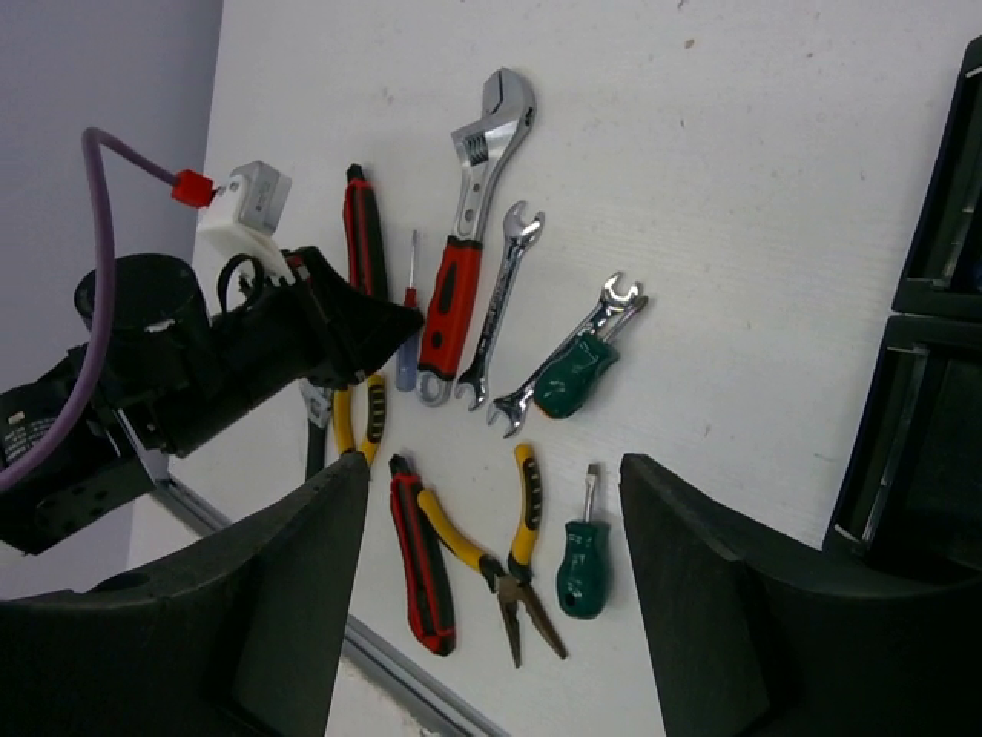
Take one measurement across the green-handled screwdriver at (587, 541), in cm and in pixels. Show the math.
True size ≈ 2.5 cm
Edges: (566, 541), (605, 541)
Apparent size = 605 − 566 = 39 px
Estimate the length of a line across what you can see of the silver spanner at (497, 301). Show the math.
True size ≈ 12.7 cm
Edges: (469, 386), (524, 221)
Apparent size = √((524 − 469)² + (386 − 221)²) = 174 px
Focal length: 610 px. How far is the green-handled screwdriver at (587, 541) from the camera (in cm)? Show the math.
Distance = focal length × true size / apparent size = 610 × 2.5 / 39 = 39.1 cm
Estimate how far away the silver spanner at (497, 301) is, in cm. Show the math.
Distance = focal length × true size / apparent size = 610 × 12.7 / 174 = 44.5 cm
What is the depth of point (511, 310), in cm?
43.8
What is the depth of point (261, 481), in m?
0.634
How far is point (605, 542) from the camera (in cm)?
39.0
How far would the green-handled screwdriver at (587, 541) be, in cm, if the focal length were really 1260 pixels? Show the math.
Distance = focal length × true size / apparent size = 1260 × 2.5 / 39 = 80.8 cm
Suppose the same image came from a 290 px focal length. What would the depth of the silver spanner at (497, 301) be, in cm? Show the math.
Distance = focal length × true size / apparent size = 290 × 12.7 / 174 = 21.2 cm
